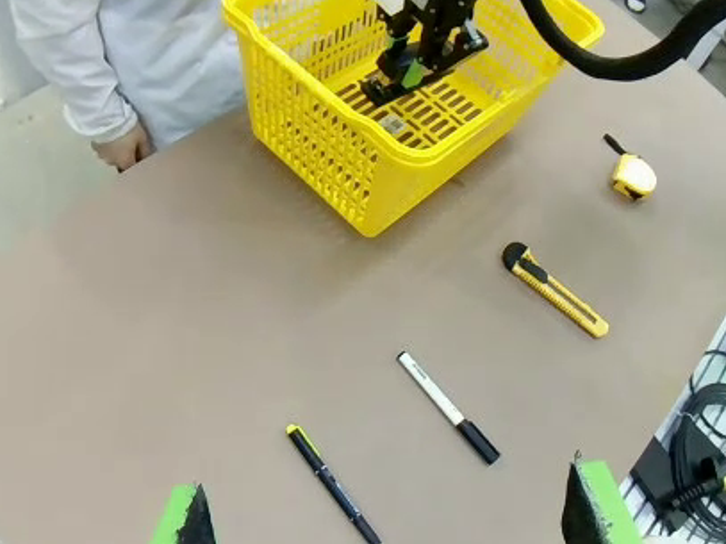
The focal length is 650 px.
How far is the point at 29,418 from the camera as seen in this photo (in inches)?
20.34

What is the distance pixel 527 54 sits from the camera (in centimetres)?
73.0

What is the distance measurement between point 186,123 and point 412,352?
1.639ft

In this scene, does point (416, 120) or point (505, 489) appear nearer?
point (505, 489)

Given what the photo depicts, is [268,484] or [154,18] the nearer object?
[268,484]

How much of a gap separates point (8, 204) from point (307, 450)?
56.69 inches

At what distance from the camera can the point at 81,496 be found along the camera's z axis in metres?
0.495

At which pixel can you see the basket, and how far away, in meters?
(309,123), 0.578 meters

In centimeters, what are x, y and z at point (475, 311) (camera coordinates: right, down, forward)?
(11.7, 4.0, 66.3)

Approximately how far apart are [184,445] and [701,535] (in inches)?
26.51

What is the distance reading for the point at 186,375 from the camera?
1.864 ft

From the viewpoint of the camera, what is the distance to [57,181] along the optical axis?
5.447 feet

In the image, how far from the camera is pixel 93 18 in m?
0.733

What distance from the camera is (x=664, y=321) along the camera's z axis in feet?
2.341

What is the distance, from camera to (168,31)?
768mm

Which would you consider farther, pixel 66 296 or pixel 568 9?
pixel 568 9

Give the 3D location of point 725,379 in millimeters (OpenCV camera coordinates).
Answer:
(553, 158, 870)

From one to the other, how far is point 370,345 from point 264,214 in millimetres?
176
